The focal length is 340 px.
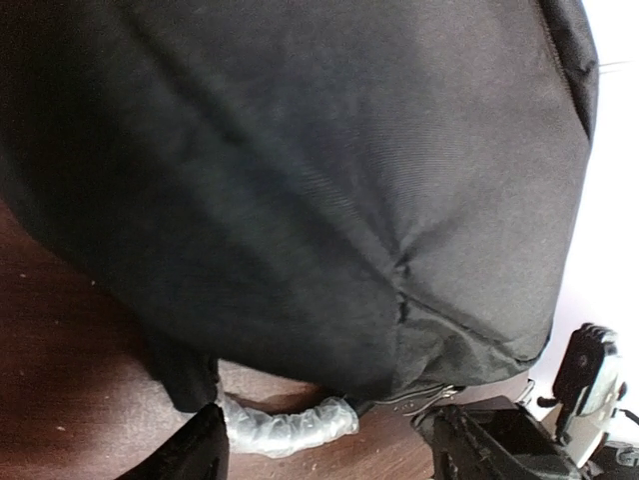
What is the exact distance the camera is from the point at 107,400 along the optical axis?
10.3 cm

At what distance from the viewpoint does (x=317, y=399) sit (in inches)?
6.79

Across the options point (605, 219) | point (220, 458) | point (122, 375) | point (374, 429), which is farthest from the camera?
point (605, 219)

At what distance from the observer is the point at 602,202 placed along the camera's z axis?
1.780ft

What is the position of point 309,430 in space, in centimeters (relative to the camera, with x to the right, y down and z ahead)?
(-0.9, 8.9, 15.0)

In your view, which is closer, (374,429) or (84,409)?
(84,409)

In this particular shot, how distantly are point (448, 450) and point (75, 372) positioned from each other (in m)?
0.131

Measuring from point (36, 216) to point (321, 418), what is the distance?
0.154 m

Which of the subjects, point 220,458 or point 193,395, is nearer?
point 220,458

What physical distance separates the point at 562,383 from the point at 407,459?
0.147 meters

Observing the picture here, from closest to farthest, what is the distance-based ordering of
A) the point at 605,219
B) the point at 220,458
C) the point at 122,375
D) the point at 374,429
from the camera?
1. the point at 220,458
2. the point at 122,375
3. the point at 374,429
4. the point at 605,219

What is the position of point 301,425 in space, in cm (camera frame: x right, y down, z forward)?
(-1.3, 8.6, 14.9)

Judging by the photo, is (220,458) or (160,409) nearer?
(220,458)

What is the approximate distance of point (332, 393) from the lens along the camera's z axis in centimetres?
17.7

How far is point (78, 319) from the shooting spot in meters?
0.098

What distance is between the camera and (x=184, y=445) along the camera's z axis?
0.066 m

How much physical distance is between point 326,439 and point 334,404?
2.0 centimetres

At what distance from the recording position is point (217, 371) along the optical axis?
129 mm

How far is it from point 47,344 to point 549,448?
10.20 inches

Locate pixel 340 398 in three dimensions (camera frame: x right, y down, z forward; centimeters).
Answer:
(0.7, 8.0, 17.1)

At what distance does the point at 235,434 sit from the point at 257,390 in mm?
31

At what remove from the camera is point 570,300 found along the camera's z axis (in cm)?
57.6

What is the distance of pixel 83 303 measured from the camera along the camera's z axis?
100 millimetres
